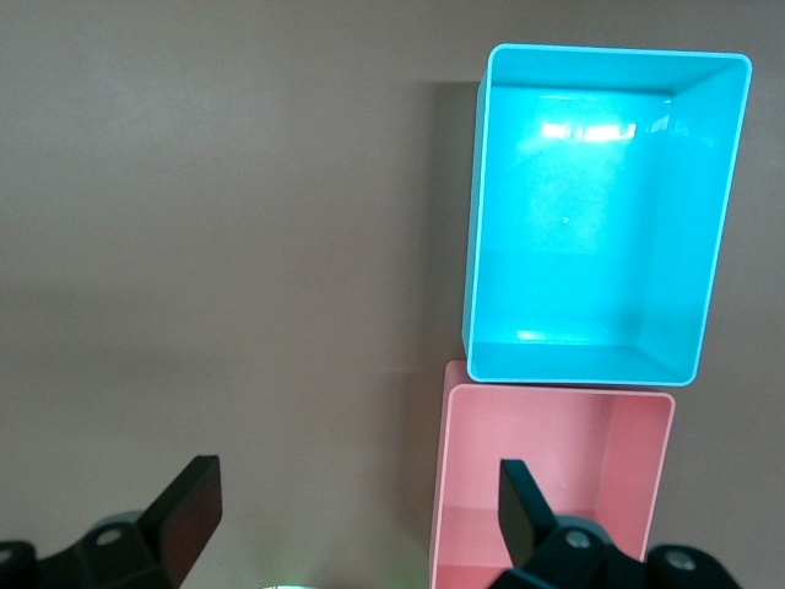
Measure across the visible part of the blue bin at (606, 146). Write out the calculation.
Actual span ≈ 32.0 cm
Edges: (595, 382), (616, 49)
Span in the image = √((616 - 595)² + (382 - 49)²) = 334 px
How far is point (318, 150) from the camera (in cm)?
52.7
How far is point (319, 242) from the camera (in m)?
0.549
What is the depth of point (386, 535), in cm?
63.9
